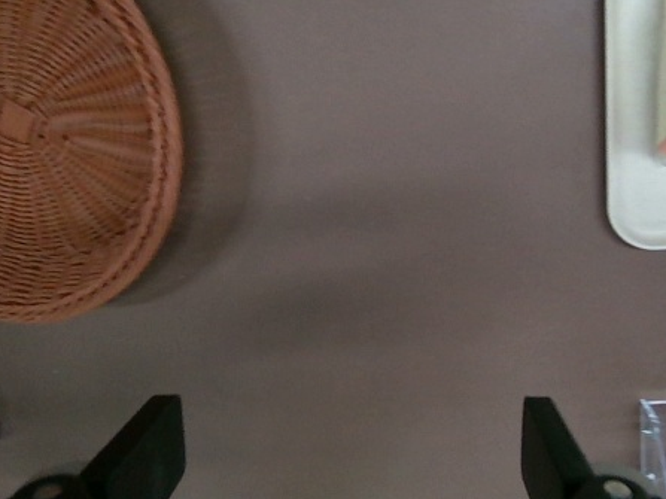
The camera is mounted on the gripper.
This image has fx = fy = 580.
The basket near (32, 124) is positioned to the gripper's left.
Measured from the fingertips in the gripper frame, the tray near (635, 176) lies 17.9cm to the right, 4.2cm up and 25.2cm forward.
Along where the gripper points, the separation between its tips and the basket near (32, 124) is 29.0cm.
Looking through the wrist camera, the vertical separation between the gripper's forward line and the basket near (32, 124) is 7.9cm up.
